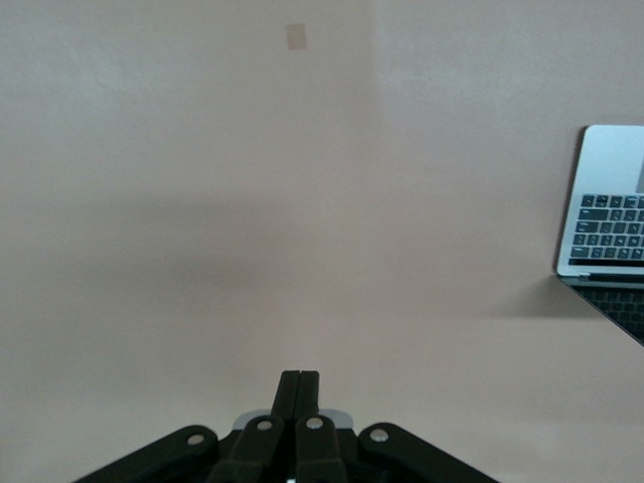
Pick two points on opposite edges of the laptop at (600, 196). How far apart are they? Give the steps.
Physical span ≈ 24.0 cm
Opposite edges: (600, 125), (600, 310)
Apparent span = 310 − 125 = 185 px
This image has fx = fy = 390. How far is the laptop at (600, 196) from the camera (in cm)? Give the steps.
Distance = focal length × physical span / apparent span = 390 × 24.0 / 185 = 50.6 cm
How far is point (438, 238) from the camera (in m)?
0.56
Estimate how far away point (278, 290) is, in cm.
59.4
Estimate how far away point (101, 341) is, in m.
0.64
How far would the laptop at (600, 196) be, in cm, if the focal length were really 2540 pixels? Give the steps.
Distance = focal length × physical span / apparent span = 2540 × 24.0 / 185 = 329.5 cm
